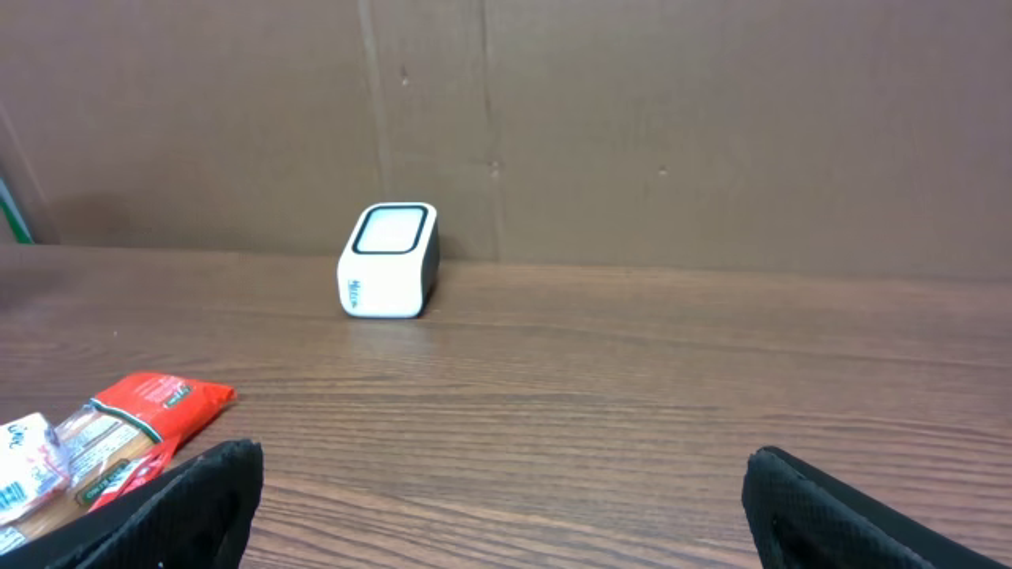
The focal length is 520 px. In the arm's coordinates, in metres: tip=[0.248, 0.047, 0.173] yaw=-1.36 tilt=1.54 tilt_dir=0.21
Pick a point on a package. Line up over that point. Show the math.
Package: at (33, 452)
Where the gripper would land: below the image
Error right in the image ≈ -0.273 m
Error up in the image ≈ 0.147 m
Image right, in the arm's axes = (cos(yaw), sin(yaw)) = (cos(-1.36), sin(-1.36)) = (0.209, -0.978)
Image up, in the arm's axes = (-sin(yaw), cos(yaw)) = (0.978, 0.209)
Move = error right · image right + error up · image up = -0.273 · (0.209, -0.978) + 0.147 · (0.978, 0.209) = (0.087, 0.298) m
New position = tip + move = (0.248, 0.047) + (0.087, 0.298) = (0.335, 0.345) m
Length of the move = √(0.087² + 0.298²) = 0.310 m
Lined up before the move (within 0.02 m)? 0.310 ≥ 0.02, so no
